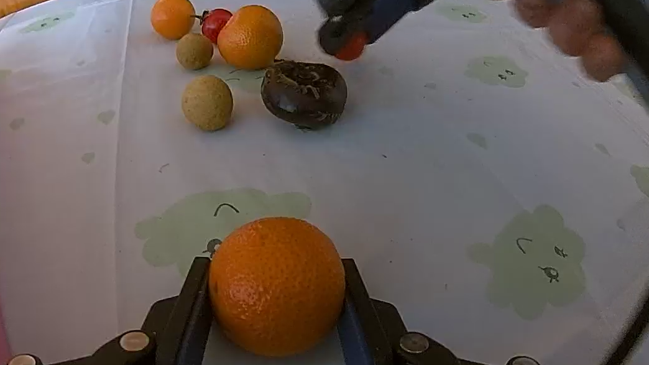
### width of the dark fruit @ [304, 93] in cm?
4.0 cm

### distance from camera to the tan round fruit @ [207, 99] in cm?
17.7 cm

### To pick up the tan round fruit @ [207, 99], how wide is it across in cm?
2.5 cm

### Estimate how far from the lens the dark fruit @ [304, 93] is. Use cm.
17.0 cm

